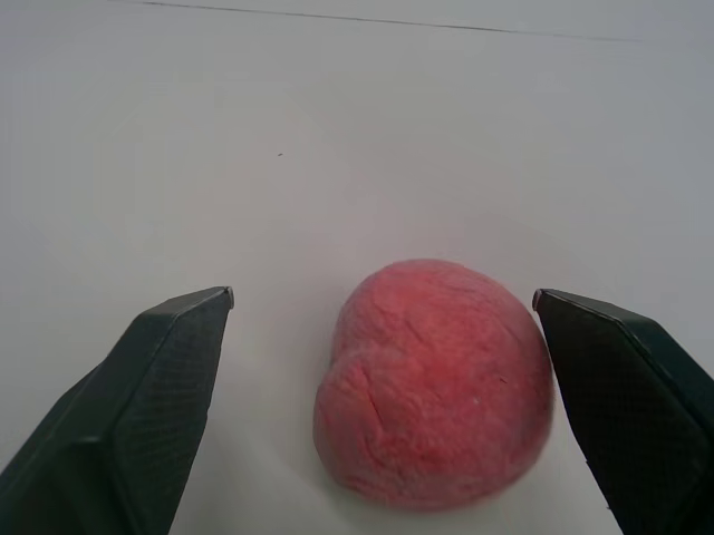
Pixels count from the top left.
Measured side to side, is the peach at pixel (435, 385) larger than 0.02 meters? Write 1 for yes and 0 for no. 1
